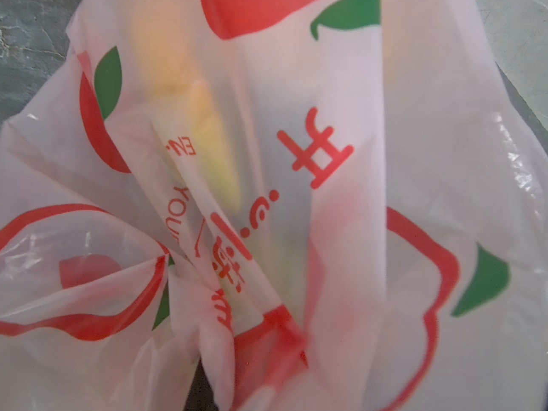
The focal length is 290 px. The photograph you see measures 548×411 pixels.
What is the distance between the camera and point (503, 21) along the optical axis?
20.49 inches

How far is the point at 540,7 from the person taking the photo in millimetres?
500

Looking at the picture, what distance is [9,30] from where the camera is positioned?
12.5 cm

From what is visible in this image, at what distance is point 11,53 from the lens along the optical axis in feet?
0.407

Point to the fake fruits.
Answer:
(213, 146)

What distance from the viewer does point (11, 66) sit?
12.3 cm

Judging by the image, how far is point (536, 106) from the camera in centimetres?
66.0

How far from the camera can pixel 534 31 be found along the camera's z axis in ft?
1.748

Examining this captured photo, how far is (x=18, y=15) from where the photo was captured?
5.04 inches
